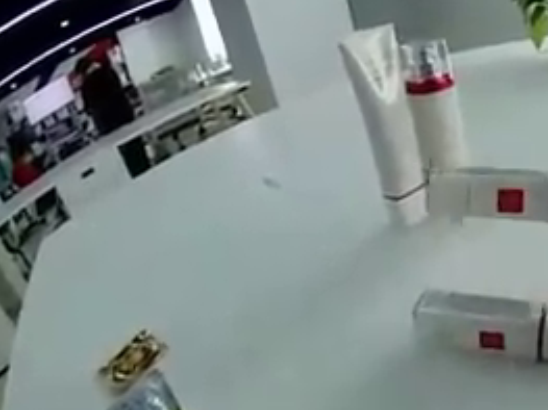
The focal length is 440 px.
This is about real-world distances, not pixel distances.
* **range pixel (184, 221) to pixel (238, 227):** 13 centimetres
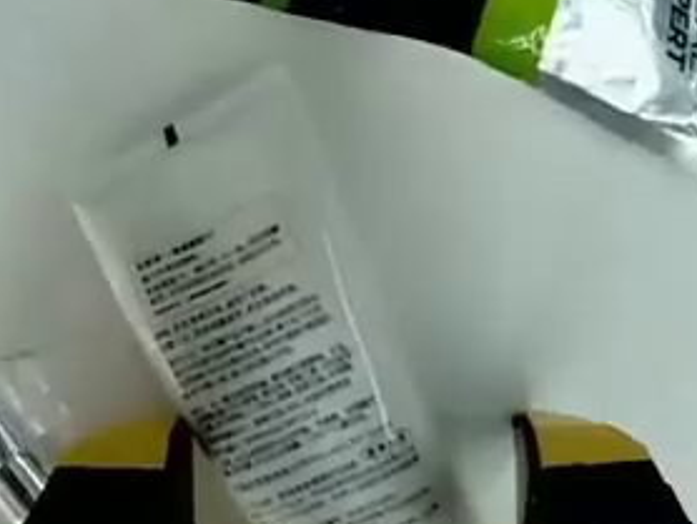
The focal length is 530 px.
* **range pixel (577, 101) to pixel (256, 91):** 8 centimetres
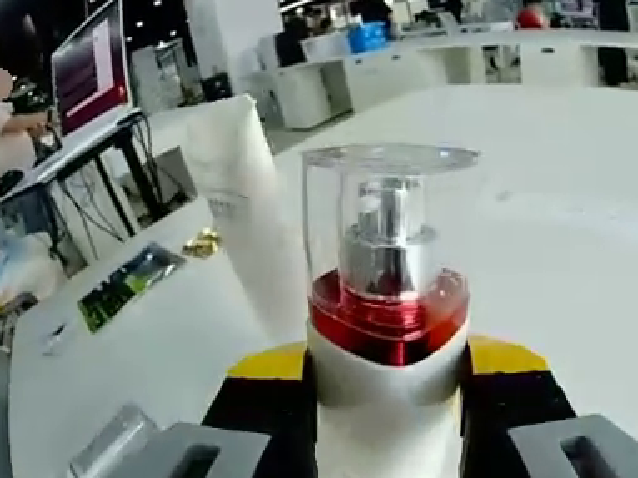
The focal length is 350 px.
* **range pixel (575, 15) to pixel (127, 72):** 480 centimetres
